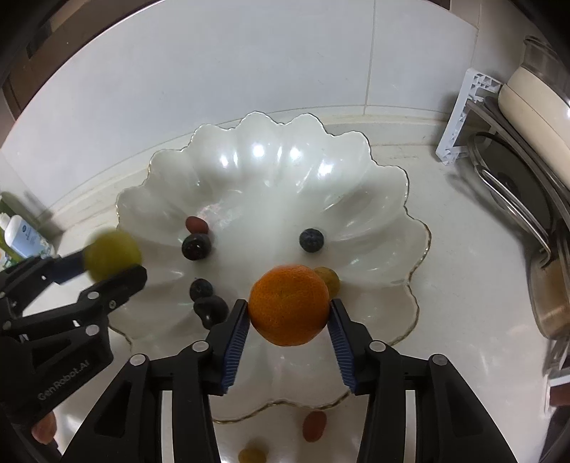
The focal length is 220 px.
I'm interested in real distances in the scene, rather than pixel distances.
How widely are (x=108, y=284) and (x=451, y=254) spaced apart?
0.307 metres

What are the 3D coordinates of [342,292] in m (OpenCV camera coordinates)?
(0.048, 0.050, 0.173)

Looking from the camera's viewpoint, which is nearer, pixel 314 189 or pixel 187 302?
pixel 187 302

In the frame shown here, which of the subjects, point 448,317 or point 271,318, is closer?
point 271,318

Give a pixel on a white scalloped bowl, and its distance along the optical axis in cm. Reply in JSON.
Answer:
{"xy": [278, 171], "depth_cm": 25.0}

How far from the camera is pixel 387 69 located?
8.05 inches

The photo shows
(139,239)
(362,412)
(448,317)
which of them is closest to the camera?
(362,412)

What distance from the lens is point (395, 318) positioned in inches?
4.61

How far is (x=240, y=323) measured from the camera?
0.308ft

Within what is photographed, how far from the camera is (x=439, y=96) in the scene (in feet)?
0.764

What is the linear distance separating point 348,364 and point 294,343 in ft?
0.123

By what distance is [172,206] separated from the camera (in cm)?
23.0

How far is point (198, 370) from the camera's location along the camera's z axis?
59 millimetres

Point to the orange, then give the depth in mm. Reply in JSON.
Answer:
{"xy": [289, 305], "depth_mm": 98}

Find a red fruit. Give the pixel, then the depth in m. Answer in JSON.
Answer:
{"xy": [314, 425], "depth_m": 0.119}

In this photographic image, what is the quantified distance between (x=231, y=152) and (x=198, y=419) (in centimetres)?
25.4

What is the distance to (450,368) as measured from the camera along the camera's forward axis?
5.2 cm

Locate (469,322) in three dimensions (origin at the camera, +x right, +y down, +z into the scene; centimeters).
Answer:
(19.3, 9.0, 15.4)

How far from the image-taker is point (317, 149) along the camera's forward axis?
22.6cm

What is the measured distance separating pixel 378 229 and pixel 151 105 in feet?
0.930
